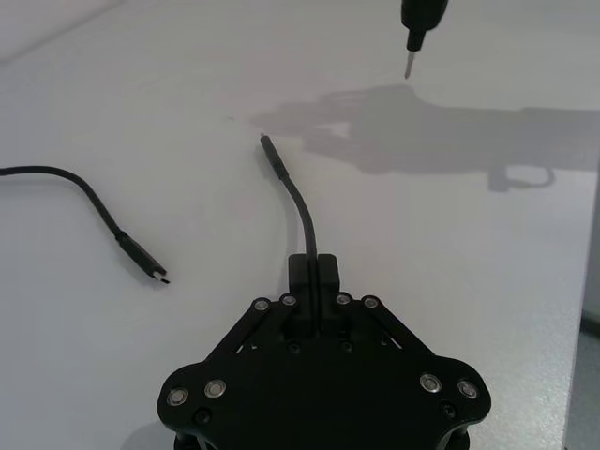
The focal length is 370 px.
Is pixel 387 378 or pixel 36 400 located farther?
pixel 36 400

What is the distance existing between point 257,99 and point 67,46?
249 millimetres

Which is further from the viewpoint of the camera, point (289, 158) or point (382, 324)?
point (289, 158)

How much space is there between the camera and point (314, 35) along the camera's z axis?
37.0 centimetres

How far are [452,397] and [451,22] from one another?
0.382 meters

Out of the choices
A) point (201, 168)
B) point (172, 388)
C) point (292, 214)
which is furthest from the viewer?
point (201, 168)

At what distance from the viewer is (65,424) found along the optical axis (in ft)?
0.466

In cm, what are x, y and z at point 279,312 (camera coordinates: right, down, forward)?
(-0.7, 3.3, 14.2)

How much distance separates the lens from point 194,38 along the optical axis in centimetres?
38.6

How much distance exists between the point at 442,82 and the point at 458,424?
0.271m

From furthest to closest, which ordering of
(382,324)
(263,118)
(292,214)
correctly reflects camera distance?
(263,118), (292,214), (382,324)

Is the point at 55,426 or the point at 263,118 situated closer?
the point at 55,426

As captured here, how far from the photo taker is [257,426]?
9.0 centimetres

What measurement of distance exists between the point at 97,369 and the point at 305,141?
0.590 ft

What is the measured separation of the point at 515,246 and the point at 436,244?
1.55 inches

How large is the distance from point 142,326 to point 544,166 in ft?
0.797

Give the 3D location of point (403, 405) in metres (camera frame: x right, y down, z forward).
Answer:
(0.027, 0.046, 0.094)

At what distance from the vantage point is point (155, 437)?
0.448ft

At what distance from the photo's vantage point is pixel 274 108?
285 mm

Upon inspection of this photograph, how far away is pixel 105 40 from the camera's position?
0.395m

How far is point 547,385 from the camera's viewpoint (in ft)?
0.470

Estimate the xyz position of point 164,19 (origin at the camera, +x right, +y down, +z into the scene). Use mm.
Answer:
(-158, -243, 429)

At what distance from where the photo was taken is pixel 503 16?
36.5 centimetres
